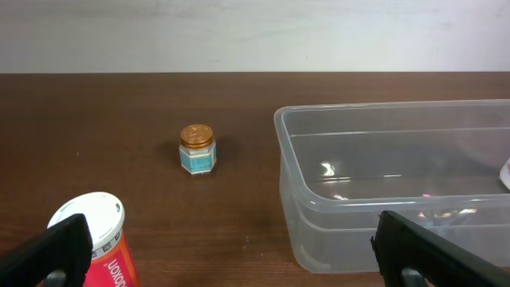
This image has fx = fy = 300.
Operator: If crop_x is updated from the gold-lidded Tiger Balm jar's center x to the white cap at (99, 204)'s center x, does the crop move toward the left or right?
Options: left | right
Robot: left
Operator: Drawing a vertical line through the white cap at (99, 204), how many of the gold-lidded Tiger Balm jar and the white cap at (99, 204) lie strictly to its left in the picture: none or one?
Options: none | one
Robot: none
Operator: If the gold-lidded Tiger Balm jar is ranked as less distant from the camera than the white cap at (99, 204), is that ranking correct or wrong?
Options: correct | wrong
Robot: wrong
Operator: Subtracting the camera distance of the gold-lidded Tiger Balm jar from that of the white cap at (99, 204), is the result negative or positive?
Options: negative | positive
Robot: negative
